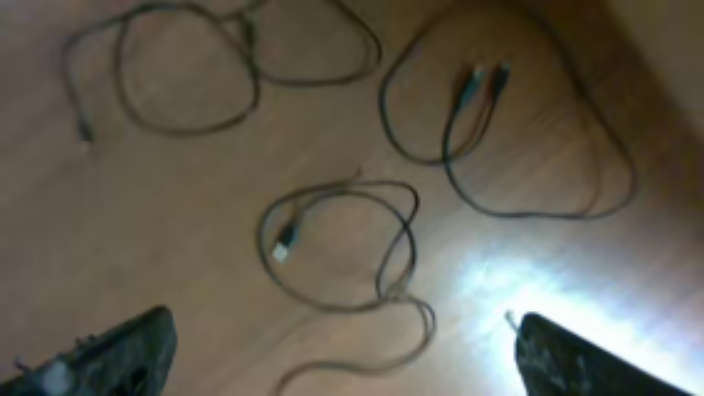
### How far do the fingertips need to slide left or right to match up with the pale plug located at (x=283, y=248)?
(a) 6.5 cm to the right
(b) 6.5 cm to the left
(b) 6.5 cm to the left

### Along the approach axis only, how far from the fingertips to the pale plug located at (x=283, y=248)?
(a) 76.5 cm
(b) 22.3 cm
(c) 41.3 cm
(b) 22.3 cm

